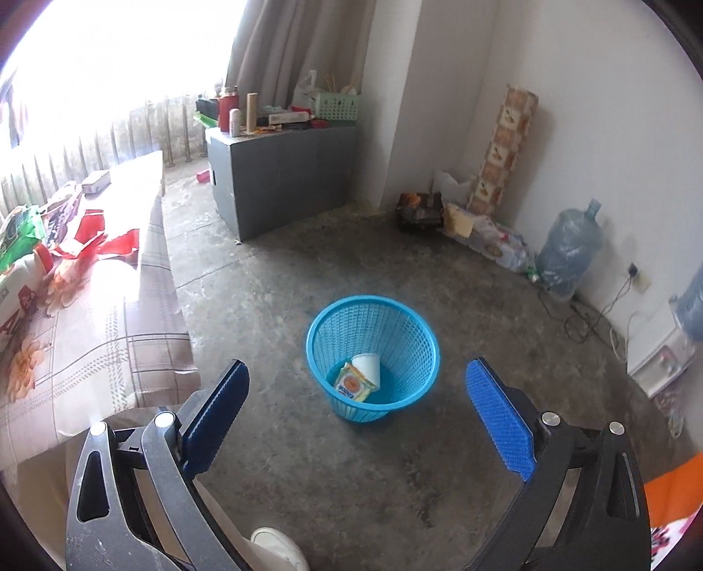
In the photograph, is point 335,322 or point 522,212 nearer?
point 335,322

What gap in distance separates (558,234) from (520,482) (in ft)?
3.221

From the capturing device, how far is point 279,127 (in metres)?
0.803

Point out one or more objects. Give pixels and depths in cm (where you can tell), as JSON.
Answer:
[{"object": "grey cabinet", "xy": [286, 176], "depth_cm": 89.9}, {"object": "white paper cup", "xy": [368, 366], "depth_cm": 62.6}, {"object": "water jug", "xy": [567, 246]}, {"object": "patterned roll", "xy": [505, 149], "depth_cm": 97.3}, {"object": "blue mesh basket", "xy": [413, 325]}, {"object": "yellow snack packet", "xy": [352, 388], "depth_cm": 58.7}]

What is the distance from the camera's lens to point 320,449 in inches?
20.83

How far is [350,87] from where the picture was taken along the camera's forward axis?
87.5 cm

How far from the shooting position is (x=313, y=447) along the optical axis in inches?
20.84

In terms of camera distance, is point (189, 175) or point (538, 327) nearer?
point (538, 327)

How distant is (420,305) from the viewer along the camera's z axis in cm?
87.8

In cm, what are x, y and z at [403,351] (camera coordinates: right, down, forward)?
(9.7, 14.7, 61.9)

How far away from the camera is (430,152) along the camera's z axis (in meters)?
1.168

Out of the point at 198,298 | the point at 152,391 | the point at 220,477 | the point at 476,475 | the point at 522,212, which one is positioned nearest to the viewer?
the point at 152,391

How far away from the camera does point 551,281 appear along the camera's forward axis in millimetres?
1015

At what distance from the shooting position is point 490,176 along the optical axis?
1.097 metres

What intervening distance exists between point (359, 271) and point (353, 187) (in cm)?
56.0

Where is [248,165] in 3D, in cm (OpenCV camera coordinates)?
(-37.3, -40.3, 76.3)

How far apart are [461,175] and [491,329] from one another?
3.121 feet

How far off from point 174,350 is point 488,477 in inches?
28.95
